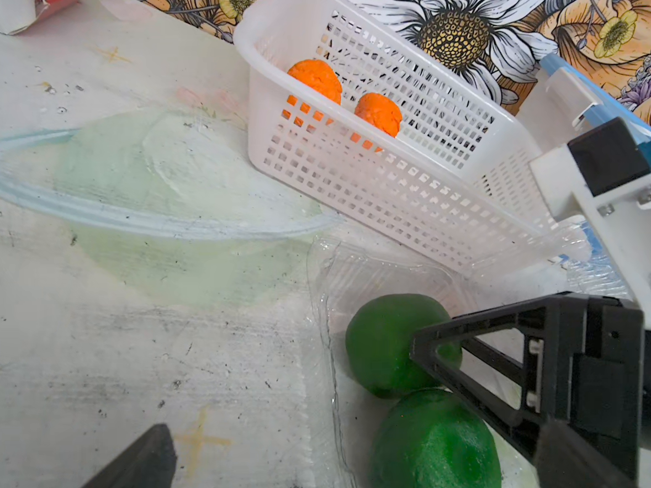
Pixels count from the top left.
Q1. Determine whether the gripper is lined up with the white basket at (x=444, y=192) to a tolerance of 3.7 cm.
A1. nope

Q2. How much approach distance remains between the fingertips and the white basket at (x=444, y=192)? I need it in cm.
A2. Only counting the approach direction, the white basket at (x=444, y=192) is forward of the fingertip plane by 22.0 cm.

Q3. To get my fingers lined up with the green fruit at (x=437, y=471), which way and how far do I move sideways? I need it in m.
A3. To line the gripper up with the green fruit at (x=437, y=471), it needs to move 0.039 m to the right.

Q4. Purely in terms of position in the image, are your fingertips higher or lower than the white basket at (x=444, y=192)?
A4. In the image, the fingertips appear lower than the white basket at (x=444, y=192).

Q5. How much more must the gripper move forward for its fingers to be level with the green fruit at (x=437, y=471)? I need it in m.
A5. Along the gripper's pointing direction, the green fruit at (x=437, y=471) lies ahead of the fingertips by 0.056 m.

